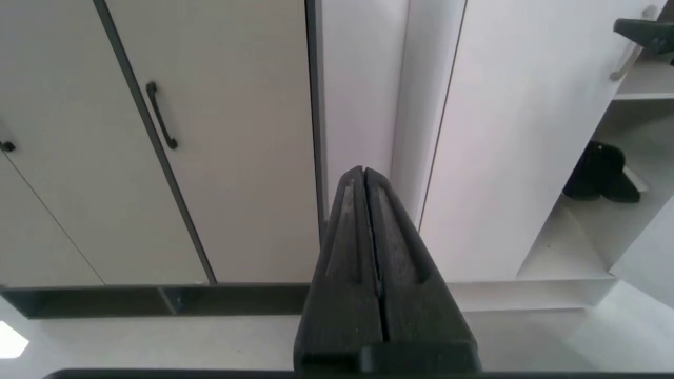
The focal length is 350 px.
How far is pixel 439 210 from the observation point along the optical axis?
0.591 m

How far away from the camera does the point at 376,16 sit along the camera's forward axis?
64.5 cm

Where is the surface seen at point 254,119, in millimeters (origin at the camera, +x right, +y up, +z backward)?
(-114, 103, -480)

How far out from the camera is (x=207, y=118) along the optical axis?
0.476m

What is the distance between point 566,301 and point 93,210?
3.258ft

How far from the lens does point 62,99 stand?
0.451m

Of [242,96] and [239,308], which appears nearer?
[242,96]

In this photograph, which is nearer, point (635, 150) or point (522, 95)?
point (522, 95)

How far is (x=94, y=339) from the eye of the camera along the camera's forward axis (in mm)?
751

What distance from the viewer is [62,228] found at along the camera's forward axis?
0.594 m

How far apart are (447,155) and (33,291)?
0.919 metres

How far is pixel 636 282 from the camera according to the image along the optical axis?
2.265ft

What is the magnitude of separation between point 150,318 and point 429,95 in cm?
76.5

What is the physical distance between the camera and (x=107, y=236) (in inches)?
23.90

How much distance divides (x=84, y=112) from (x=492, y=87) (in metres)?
0.555

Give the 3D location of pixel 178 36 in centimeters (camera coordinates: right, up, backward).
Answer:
(-18.8, 18.8, -40.9)

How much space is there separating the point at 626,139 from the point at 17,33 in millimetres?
1015

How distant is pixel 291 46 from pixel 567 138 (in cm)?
42.5

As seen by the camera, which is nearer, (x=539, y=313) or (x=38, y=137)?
(x=38, y=137)

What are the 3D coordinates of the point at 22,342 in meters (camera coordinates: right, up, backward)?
(-0.684, -0.326, -0.744)

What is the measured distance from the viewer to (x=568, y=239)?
788 mm
